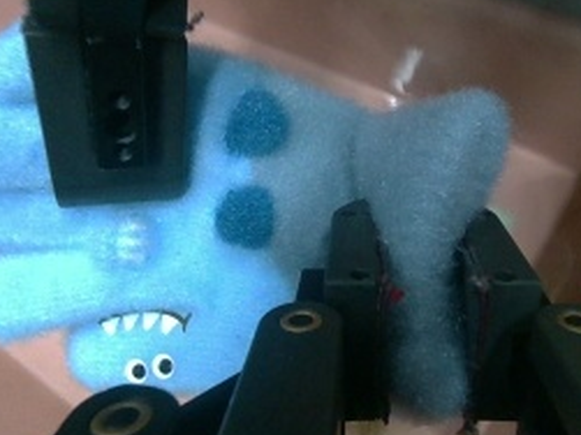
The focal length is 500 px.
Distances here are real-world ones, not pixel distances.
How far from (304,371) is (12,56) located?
0.076 metres

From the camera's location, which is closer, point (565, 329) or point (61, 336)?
point (565, 329)

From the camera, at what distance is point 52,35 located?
8.1cm

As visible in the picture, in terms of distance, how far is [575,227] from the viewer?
6.15 inches

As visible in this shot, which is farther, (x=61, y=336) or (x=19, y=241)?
(x=61, y=336)

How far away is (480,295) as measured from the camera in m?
0.071

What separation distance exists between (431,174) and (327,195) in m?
0.024

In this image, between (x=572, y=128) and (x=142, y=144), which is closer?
(x=142, y=144)

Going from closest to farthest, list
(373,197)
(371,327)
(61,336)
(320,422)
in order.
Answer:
(320,422) < (371,327) < (373,197) < (61,336)

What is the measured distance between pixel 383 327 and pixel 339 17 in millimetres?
110

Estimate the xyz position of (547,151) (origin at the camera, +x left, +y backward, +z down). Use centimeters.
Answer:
(-8.7, -15.9, -2.2)

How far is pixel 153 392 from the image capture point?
0.063 meters

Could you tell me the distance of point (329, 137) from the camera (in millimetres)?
106

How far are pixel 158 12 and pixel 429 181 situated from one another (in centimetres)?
5.1

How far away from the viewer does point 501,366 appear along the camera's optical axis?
72mm

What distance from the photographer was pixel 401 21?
13.7 centimetres

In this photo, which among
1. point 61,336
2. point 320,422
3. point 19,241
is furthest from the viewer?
point 61,336

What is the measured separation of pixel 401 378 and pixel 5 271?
0.295 feet

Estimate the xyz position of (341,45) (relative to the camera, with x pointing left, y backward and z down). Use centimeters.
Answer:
(-1.8, -17.5, -6.0)

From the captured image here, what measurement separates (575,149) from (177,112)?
11.9cm

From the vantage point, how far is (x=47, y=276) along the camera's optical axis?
0.390 ft

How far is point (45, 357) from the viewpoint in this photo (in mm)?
233

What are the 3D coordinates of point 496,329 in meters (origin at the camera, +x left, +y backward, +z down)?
(-0.031, -0.071, 0.017)
